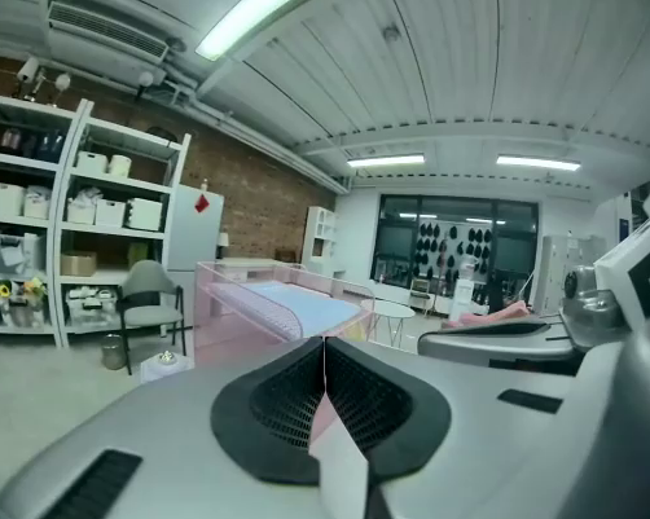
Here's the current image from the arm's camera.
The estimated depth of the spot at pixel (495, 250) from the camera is 3297 millimetres.
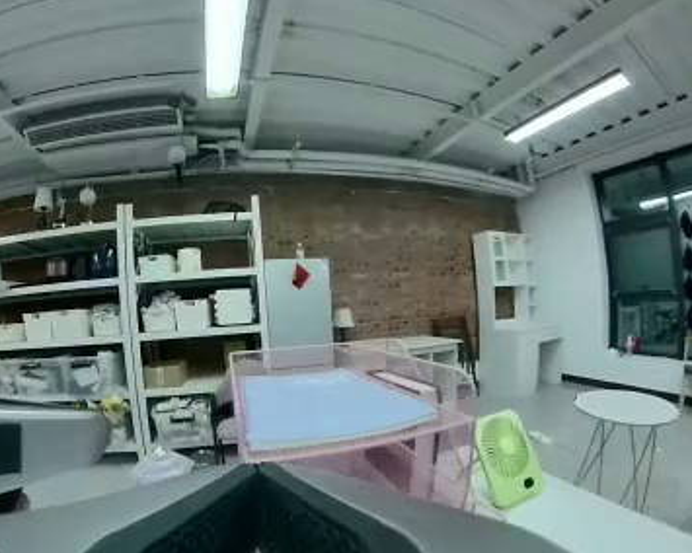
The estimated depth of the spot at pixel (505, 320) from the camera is 3745 millimetres.
